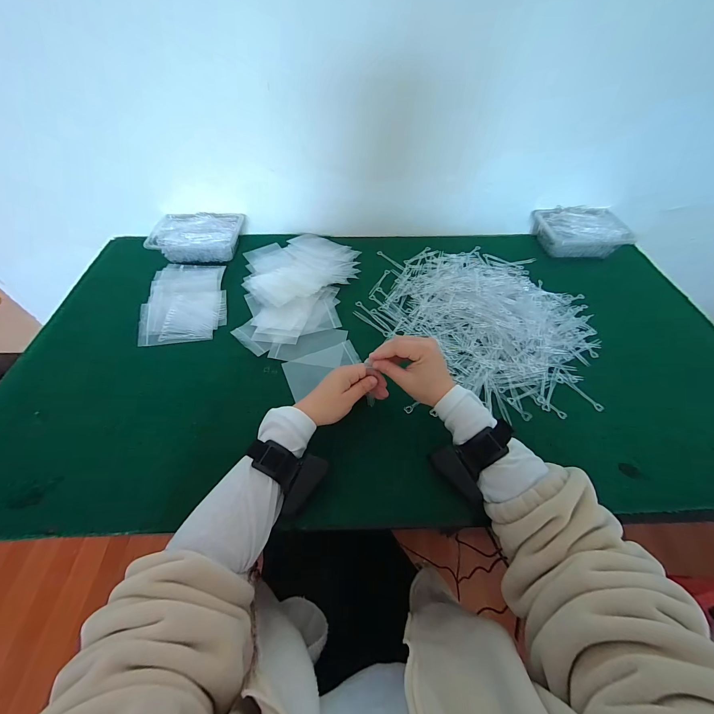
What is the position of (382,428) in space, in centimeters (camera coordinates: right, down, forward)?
(4.3, 12.1, 52.6)

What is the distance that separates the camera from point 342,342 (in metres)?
0.537

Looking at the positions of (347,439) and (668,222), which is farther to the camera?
(668,222)

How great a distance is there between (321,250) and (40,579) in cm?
123.9

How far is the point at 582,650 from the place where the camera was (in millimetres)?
242

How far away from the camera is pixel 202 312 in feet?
1.857

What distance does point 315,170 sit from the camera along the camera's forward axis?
2.420 feet

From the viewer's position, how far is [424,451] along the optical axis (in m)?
0.493

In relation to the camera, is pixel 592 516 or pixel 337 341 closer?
pixel 592 516

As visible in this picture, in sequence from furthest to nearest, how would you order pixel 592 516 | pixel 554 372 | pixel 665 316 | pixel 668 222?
1. pixel 668 222
2. pixel 665 316
3. pixel 554 372
4. pixel 592 516

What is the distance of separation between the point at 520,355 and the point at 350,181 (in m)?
0.547

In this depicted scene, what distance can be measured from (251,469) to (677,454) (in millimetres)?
876

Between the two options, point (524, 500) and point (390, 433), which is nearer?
point (524, 500)

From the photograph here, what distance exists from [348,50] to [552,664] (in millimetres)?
950

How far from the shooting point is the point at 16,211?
74.3cm

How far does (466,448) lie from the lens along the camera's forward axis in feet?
1.226

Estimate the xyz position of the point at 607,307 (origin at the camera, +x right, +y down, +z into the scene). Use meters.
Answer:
(0.628, -0.123, 0.774)

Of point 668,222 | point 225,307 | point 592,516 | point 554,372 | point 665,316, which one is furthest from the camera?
point 668,222

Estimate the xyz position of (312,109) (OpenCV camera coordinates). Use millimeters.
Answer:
(-96, -540, 682)

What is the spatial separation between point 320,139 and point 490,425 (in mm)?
711

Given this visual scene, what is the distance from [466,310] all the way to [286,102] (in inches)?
23.88

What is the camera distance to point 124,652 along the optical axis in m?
0.226

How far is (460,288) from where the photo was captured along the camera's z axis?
59.3 cm
